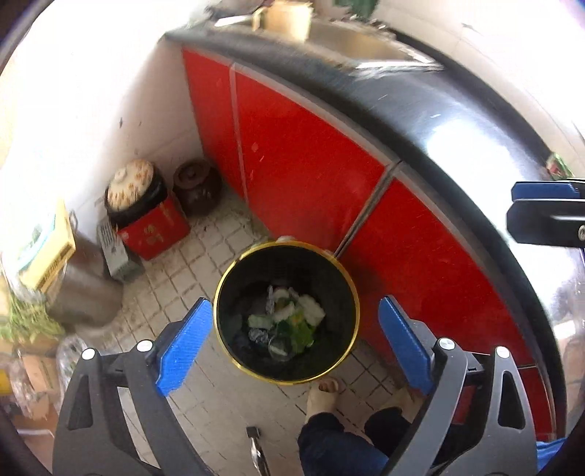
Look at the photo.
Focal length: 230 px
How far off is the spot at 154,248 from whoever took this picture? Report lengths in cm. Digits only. 82.3
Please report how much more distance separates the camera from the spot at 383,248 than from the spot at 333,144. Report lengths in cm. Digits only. 5.0
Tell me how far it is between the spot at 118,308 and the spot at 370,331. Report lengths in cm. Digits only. 100.0
